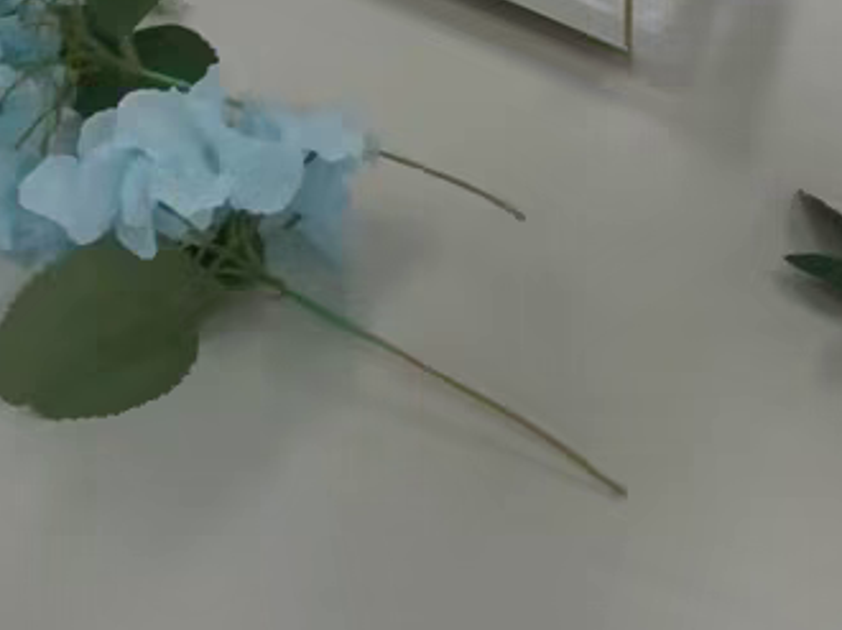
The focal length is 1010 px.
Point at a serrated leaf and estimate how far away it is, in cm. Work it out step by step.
Location: (103, 330)
Opposite edges: (51, 416), (148, 261)
Span in pixels = sqrt((148 - 51)^2 + (416 - 261)^2) = 183 px
Physical span: about 7.8 cm
Depth = focal length * physical span / span in pixels = 1010 * 7.8 / 183 = 43.0 cm
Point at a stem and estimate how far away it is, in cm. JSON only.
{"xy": [312, 307], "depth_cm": 46.7}
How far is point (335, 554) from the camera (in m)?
0.415
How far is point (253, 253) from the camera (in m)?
0.467
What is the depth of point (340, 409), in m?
0.460
